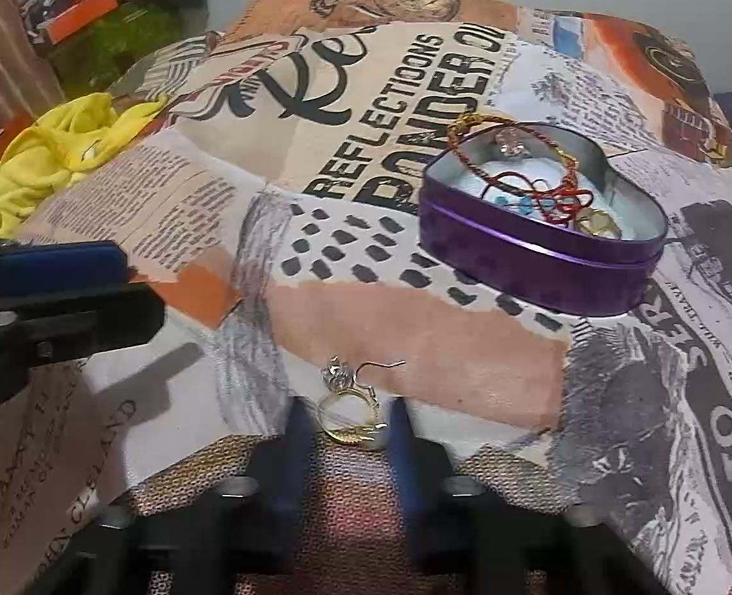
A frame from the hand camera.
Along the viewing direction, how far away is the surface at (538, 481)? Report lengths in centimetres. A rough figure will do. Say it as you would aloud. ten centimetres
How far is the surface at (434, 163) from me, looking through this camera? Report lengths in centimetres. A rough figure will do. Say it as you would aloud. fifteen centimetres
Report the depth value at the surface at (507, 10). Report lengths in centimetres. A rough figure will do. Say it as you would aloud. fifty-four centimetres
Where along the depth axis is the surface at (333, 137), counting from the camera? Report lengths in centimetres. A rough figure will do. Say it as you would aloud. twenty-three centimetres
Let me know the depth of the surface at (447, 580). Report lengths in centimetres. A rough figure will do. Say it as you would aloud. nine centimetres
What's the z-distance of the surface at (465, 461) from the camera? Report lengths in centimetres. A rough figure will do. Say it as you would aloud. eleven centimetres
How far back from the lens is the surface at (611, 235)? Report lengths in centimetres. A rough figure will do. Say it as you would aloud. thirteen centimetres
